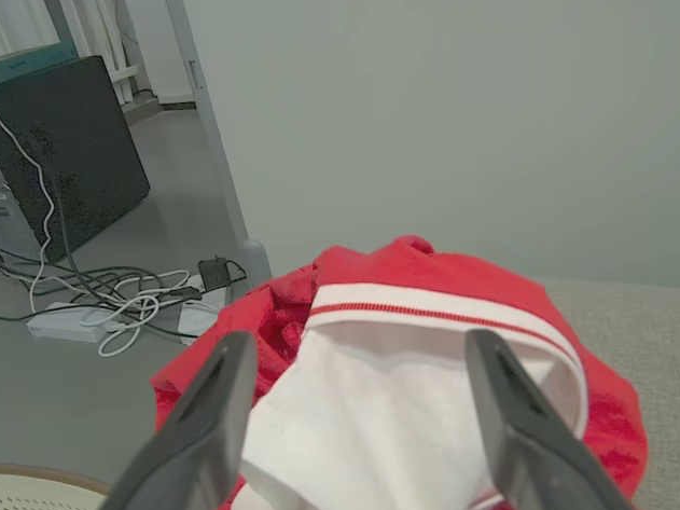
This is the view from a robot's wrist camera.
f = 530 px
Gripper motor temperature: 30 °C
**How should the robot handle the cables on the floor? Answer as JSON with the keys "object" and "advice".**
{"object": "cables on the floor", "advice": "Avoid pulling or snagging them, as they are tangled and may be plugged in."}

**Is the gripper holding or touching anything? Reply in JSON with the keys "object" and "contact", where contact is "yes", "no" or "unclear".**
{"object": "red and white fabric", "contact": "unclear"}

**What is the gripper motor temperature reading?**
30 °C

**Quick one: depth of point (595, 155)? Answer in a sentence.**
The camera sees point (595, 155) at a depth of 58 centimetres.

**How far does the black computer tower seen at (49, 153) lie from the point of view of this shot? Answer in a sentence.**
The picture puts the black computer tower seen at (49, 153) at a depth of 127 centimetres.

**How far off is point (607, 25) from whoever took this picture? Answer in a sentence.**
From the lens, point (607, 25) is about 52 centimetres away.

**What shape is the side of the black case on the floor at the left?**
Roughly rectangular, with straight edges

